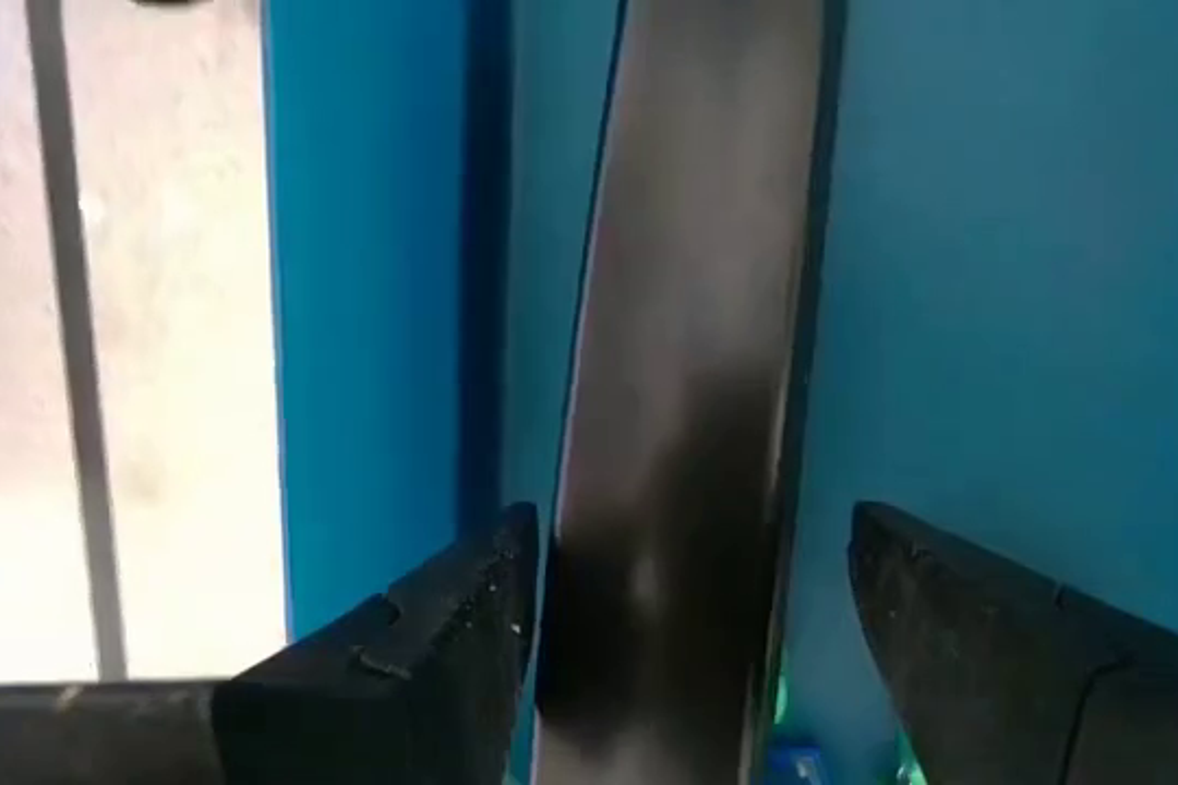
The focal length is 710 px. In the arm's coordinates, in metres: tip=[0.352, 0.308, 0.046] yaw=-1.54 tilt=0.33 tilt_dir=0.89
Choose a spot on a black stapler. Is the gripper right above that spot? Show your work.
Black stapler: at (681, 328)
Where the gripper would land: (686, 523)
Gap right in the image ~ 0.001 m
Gap up in the image ~ 0.031 m
Image right, in the arm's axes = (cos(yaw), sin(yaw)) = (cos(-1.54), sin(-1.54)) = (0.031, -1.000)
Image up, in the arm's axes = (-sin(yaw), cos(yaw)) = (1.000, 0.031)
Move = gap right * image right + gap up * image up = 0.001 * (0.031, -1.000) + 0.031 * (1.000, 0.031) = (0.031, 0.000) m
Target = tip + move = (0.352, 0.308) + (0.031, 0.000) = (0.383, 0.308) m
Distance to move = sqrt(0.031**2 + 0.000**2) = 0.031 m
Lined up (within 0.02 m)? 0.031 >= 0.02, so no
